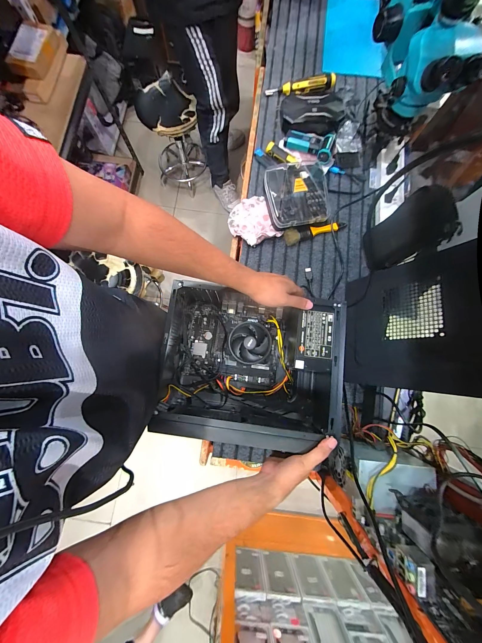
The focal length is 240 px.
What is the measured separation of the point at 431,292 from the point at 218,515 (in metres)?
0.526

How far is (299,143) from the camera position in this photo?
679mm

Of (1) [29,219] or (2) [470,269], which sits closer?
(1) [29,219]

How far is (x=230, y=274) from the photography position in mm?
388

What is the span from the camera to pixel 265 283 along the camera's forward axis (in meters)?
0.430

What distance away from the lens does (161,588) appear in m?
0.268

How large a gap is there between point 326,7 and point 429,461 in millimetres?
1508

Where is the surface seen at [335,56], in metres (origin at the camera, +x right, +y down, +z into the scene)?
(0.343, -0.956, 0.854)

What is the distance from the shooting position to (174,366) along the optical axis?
563 mm

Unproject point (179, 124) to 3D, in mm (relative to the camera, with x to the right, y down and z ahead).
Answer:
(-293, -937, 1124)

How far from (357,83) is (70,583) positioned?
4.306ft

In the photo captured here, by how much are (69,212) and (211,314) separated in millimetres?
413

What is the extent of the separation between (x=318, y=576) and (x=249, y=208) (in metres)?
1.236

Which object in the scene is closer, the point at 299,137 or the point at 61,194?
the point at 61,194

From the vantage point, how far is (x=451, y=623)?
236mm

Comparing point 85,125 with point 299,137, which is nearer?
point 299,137

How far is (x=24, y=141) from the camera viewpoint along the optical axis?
187 mm

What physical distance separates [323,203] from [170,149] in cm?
134.4

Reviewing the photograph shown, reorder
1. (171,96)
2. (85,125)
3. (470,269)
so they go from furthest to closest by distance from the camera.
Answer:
1. (85,125)
2. (171,96)
3. (470,269)

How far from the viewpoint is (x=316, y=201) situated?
2.137 feet

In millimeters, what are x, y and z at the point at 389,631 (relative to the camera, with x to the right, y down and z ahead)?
(419, 872, 666)

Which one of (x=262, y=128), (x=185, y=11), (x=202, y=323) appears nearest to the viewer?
(x=202, y=323)

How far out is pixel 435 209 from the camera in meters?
0.495
